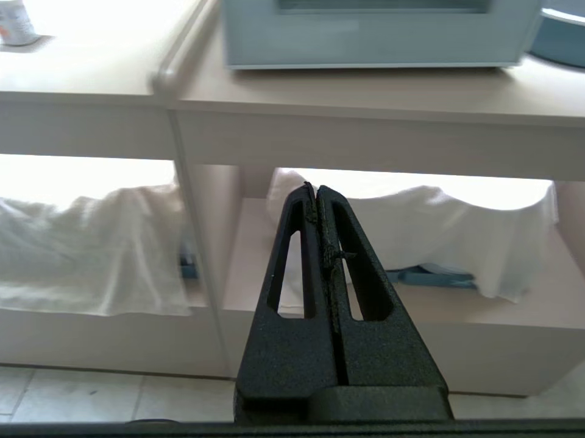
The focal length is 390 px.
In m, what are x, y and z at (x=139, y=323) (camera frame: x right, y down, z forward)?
(-0.346, 0.237, 0.893)

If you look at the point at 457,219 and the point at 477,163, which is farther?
the point at 457,219

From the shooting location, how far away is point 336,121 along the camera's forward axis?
48.8cm

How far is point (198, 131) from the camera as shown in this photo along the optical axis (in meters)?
0.509

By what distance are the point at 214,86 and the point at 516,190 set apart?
58.2 centimetres

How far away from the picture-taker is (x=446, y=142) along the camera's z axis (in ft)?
1.662

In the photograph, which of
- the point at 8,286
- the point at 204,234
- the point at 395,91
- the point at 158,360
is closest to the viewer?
the point at 395,91

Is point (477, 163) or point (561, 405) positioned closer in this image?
point (477, 163)

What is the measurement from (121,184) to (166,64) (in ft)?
1.202

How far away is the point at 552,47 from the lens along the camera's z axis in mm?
559

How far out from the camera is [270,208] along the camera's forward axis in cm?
88.4

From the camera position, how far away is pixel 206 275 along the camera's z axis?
752 millimetres

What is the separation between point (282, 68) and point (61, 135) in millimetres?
304

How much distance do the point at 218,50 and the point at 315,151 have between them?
0.670ft

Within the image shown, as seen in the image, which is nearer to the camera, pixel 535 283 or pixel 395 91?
pixel 395 91

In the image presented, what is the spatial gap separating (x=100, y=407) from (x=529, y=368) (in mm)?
1129

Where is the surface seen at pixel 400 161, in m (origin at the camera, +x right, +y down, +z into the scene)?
(0.143, -0.076, 0.533)

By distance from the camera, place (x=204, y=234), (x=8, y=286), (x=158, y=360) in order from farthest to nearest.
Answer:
(x=158, y=360)
(x=8, y=286)
(x=204, y=234)

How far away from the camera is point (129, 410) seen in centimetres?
107.5

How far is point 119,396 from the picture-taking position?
1097 millimetres

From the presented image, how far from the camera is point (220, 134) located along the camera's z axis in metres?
0.509

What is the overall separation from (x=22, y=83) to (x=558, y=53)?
710 mm

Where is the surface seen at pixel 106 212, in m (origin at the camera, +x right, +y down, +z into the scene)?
(-0.370, -0.013, 0.781)
